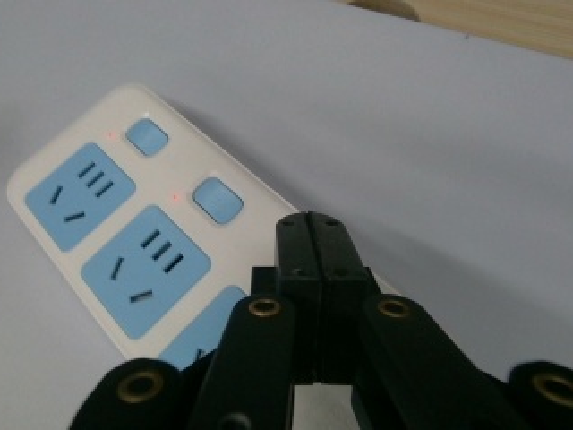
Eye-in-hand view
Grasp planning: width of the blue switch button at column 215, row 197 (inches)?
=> 0.4
